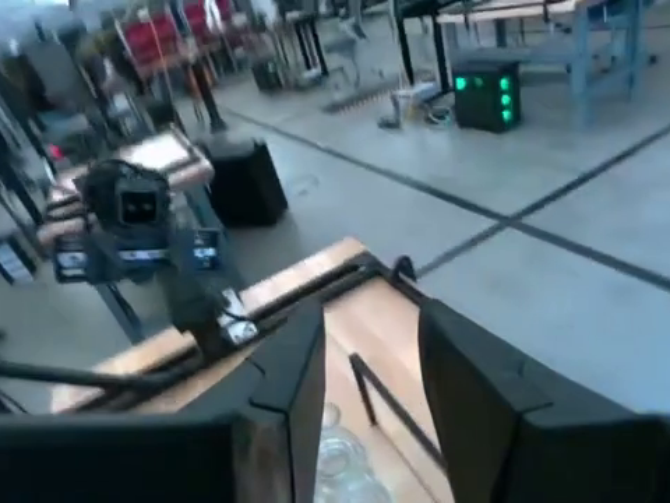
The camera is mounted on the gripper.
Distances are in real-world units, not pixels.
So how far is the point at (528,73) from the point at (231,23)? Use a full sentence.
Between the point at (528,73) and the point at (231,23), the distance is 129.9 inches.
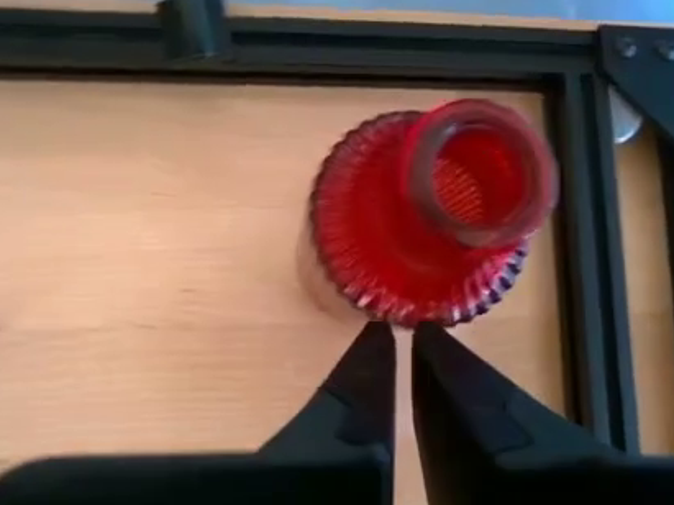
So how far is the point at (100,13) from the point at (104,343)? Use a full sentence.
Between the point at (100,13) and the point at (104,343), the distance is 5.0 inches.
